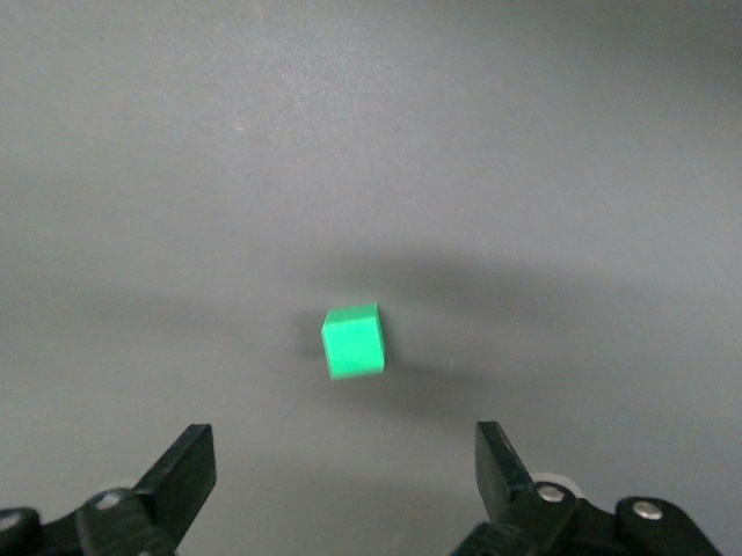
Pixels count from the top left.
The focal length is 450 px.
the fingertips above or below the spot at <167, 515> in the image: above
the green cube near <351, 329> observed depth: 28.4 centimetres
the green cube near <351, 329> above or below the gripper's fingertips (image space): above
